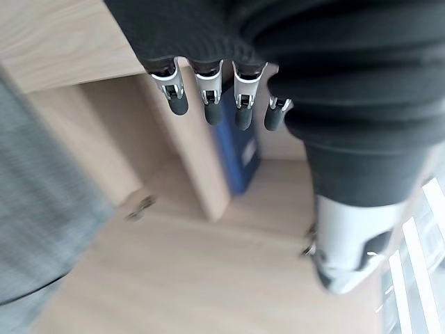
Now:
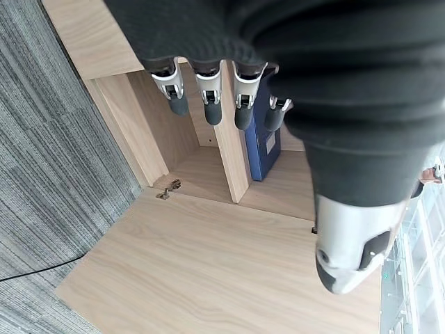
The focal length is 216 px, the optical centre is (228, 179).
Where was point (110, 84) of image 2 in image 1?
[56, 96]
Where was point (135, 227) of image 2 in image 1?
[103, 255]
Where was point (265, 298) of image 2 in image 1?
out of view
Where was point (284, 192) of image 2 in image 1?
[266, 206]
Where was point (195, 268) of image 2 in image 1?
[171, 305]
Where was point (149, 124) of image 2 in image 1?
[111, 135]
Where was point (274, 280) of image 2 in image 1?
[260, 315]
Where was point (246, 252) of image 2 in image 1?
[227, 282]
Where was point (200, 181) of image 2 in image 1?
[175, 196]
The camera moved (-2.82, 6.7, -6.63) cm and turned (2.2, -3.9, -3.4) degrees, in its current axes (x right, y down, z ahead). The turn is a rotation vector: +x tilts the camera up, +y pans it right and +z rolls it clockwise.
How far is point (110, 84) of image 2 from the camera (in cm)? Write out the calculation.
Match in image 1: (56, 96)
Lens distortion: small
Corrected for the turn = (56, 96) rotated by (-2.2, 3.9, 3.4) degrees = (86, 100)
Shift in x = 86 - 110 = -24 px
Pixels from centre = 86 - 228 = -142 px
Depth = (focal length * move right - pixels from centre * move ahead) / shift = (216 * (-2.82) - (-142) * (-6.63)) / (-24) = (-609.12 - 941.46) / (-24) = -1550.58 / (-24) = 64.6 cm
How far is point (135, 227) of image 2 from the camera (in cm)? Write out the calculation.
Match in image 1: (103, 255)
Lens distortion: small
Corrected for the turn = (103, 255) rotated by (-2.2, 3.9, 3.4) degrees = (116, 254)
Shift in y = 254 - 227 = 27 px
Pixels from centre = 254 - 179 = 75 px
Depth = (focal length * move down - pixels from centre * move ahead) / shift = (216 * 6.7 - 75 * (-6.63)) / 27 = (1447.2 - (-497.25)) / 27 = 1944.45 / 27 = 72.0 cm
